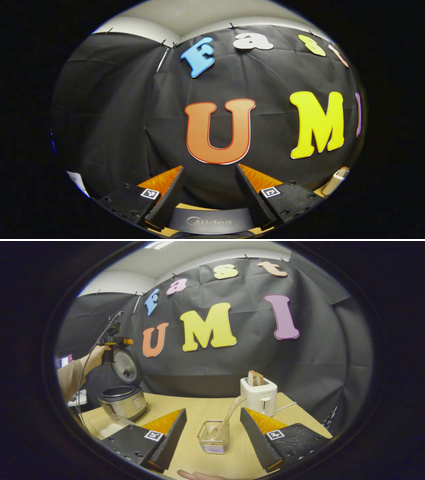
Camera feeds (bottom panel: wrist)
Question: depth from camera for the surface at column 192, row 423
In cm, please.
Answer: 40.0 cm

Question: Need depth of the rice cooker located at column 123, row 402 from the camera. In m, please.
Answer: 0.329 m

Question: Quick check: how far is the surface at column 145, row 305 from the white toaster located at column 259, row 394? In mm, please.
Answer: 1302 mm

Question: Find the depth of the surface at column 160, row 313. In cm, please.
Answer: 74.8 cm

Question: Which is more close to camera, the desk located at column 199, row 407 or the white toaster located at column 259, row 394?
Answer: the white toaster

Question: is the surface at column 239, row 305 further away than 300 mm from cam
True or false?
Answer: true

